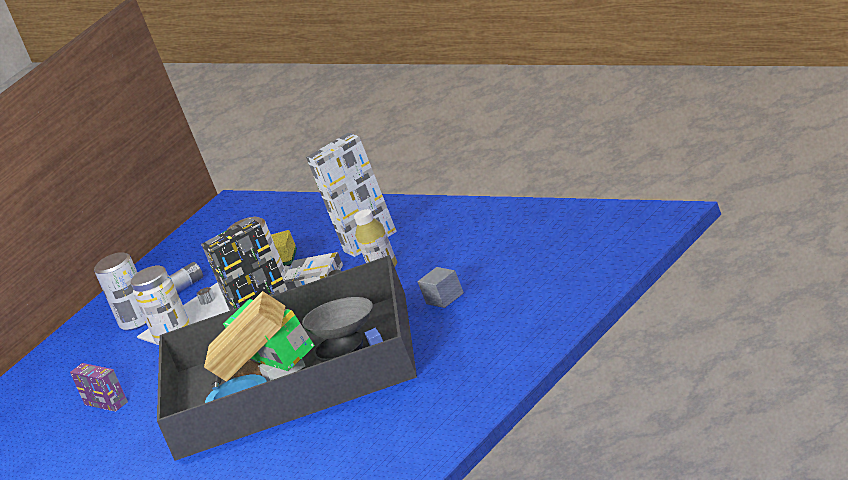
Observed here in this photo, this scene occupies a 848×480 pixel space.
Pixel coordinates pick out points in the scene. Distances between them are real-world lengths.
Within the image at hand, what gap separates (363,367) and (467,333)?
18.9cm

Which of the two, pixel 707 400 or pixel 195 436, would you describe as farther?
pixel 707 400

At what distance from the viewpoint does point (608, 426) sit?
584.7 cm

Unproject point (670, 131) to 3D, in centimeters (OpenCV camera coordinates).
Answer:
(57.8, -25.5, 696.0)

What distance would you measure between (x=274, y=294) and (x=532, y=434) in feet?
3.857

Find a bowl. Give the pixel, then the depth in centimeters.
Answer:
[338,347], 472.7 centimeters

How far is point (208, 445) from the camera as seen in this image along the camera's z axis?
4.597 metres

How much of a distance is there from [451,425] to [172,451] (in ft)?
1.562

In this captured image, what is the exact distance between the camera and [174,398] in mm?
4758

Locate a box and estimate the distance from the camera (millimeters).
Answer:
[311,269], 4979 millimeters

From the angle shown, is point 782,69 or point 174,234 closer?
point 174,234

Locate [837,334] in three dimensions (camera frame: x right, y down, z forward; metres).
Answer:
(0.816, 0.187, 5.857)

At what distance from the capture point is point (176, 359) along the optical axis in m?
4.861

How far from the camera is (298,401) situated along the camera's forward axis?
15.013 feet

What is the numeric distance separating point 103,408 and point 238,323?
33.6 centimetres

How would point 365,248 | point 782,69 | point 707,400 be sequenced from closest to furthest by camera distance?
1. point 365,248
2. point 707,400
3. point 782,69

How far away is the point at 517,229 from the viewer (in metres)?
4.913

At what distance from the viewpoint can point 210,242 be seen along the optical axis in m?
4.840

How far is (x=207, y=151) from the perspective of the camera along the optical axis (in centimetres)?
784.3
